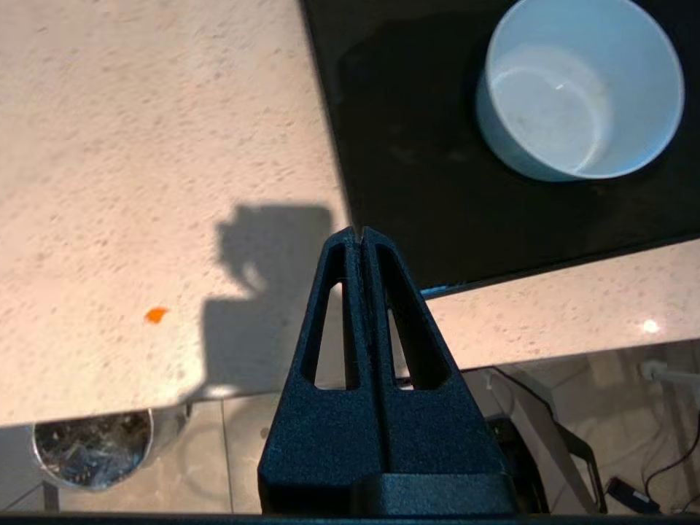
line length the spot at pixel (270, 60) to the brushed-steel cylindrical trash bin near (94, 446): 75 cm
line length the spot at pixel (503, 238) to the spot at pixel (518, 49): 13 cm
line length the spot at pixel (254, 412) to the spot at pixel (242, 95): 90 cm
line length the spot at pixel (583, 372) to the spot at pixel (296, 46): 117 cm
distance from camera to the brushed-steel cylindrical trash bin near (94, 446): 77 cm
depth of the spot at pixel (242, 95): 30 cm
